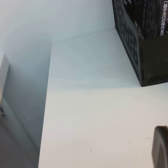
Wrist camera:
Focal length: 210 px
Question: Give an estimate of the distance between the stand at pixel column 164, row 67 and the spot at column 59, row 8. Report lengths in millimetres.
Answer: 307 mm.

Question: What distance separates the stand at pixel column 164, row 67 from the camera (millimetres)?
Answer: 332 mm.

Question: Check whether the spot at column 63, row 119 lies at a greater depth than the spot at column 33, row 21. Answer yes or no.
Answer: No.

Question: Say which is nearer to the lens: the spot at column 156, row 151 or the spot at column 150, row 52.
Answer: The spot at column 156, row 151.

Question: How far away from the viewer does the spot at column 120, row 88 sit (millimetres)?
Answer: 367 mm.

Question: In this photo, does the spot at column 125, row 117 lie less than 700 mm from the point the shot was taken from? Answer yes or no.
Answer: Yes.

Question: Give me the depth of the spot at column 59, row 8. Report lengths in millimetres.
Answer: 521 mm.

